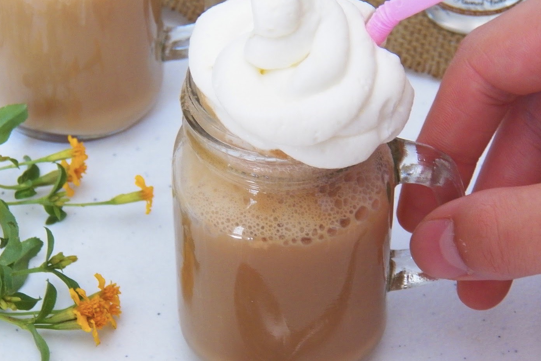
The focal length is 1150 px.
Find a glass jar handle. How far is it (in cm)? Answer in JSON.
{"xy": [428, 176], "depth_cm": 28.7}
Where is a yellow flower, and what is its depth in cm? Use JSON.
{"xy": [96, 307], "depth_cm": 30.0}
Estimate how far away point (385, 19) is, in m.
0.25
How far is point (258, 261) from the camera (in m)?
0.27
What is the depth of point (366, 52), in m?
0.25
